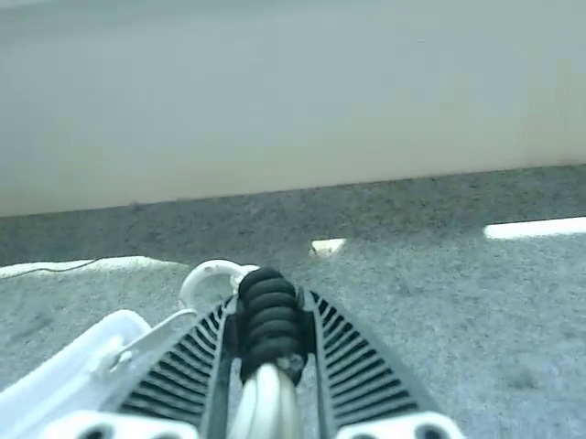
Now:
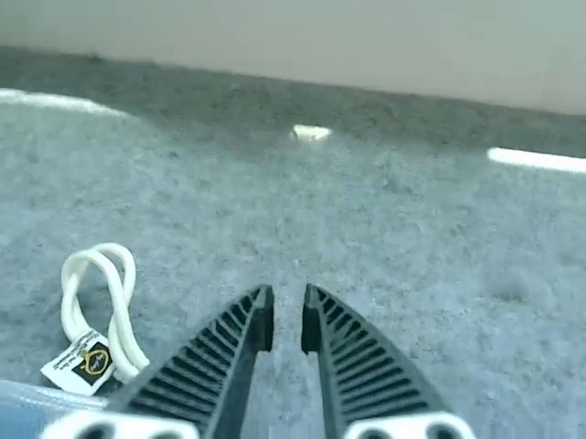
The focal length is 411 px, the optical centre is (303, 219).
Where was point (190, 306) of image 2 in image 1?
out of view
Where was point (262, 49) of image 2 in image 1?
[271, 171]
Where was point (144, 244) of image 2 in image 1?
hidden
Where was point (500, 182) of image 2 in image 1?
[500, 261]
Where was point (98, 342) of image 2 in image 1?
out of view
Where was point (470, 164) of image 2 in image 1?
[470, 247]
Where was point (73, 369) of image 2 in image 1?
out of view
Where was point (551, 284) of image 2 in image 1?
[557, 365]
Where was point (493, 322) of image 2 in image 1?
[510, 413]
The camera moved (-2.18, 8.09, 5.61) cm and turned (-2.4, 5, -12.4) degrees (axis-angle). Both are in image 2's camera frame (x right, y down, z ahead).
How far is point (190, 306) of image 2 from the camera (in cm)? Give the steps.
Same point in image 1: out of view, so can't triangulate
Depth by eye: about 21.4 cm
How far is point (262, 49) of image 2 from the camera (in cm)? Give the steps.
Same point in image 1: (271, 171)
Lens distortion: small
With the camera's turn undone = (271, 171) rotated by (2.4, -5, 12.4) degrees = (248, 143)
Shift in y = 143 - 49 = 94 px
Pixels from centre = 143 - 219 = -76 px
Depth = (focal length * move down - pixels from centre * move ahead) / shift = (411 * 8.09 - (-76) * 5.61) / 94 = (3324.99 - (-426.36)) / 94 = 3751.35 / 94 = 39.9 cm
